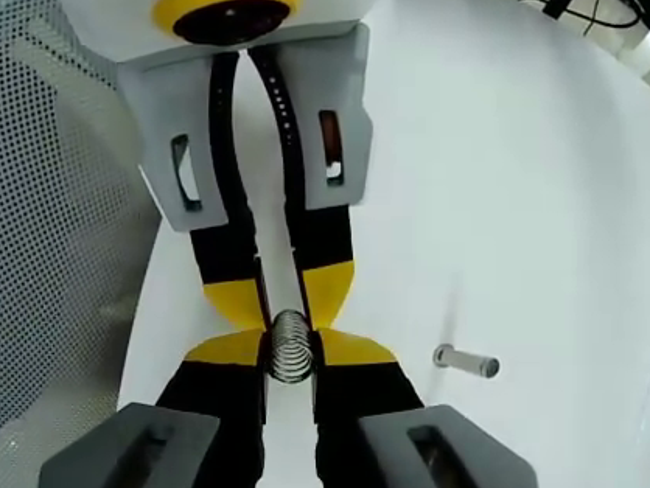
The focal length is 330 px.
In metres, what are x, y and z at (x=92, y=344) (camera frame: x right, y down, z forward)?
(-0.185, 0.093, 0.215)

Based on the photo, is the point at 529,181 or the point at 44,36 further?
the point at 529,181

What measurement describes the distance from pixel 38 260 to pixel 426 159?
286mm

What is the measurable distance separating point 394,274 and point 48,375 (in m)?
0.264

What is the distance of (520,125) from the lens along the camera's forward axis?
25.5 cm

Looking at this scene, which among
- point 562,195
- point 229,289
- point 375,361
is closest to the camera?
point 375,361

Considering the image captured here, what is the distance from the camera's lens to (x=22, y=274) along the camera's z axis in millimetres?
146

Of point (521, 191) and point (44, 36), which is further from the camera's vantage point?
point (521, 191)

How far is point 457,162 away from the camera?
236 millimetres

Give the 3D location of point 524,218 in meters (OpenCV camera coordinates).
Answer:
(0.165, -0.014, 0.235)

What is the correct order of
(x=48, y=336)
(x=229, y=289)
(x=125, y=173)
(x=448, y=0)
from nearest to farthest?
1. (x=229, y=289)
2. (x=48, y=336)
3. (x=125, y=173)
4. (x=448, y=0)

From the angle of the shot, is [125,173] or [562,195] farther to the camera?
[562,195]

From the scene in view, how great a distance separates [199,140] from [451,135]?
0.687 ft

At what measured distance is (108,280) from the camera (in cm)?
22.8

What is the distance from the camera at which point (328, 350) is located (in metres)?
0.101

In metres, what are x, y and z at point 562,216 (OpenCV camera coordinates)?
(0.216, -0.013, 0.242)

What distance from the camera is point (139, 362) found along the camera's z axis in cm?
18.2

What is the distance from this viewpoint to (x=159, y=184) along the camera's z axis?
0.099 meters

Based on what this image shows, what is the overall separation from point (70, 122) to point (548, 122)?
0.414 metres

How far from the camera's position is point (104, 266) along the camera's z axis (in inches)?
8.75

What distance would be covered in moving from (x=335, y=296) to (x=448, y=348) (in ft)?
0.393

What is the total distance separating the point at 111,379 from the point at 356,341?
0.845 ft

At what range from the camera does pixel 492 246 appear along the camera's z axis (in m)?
0.227
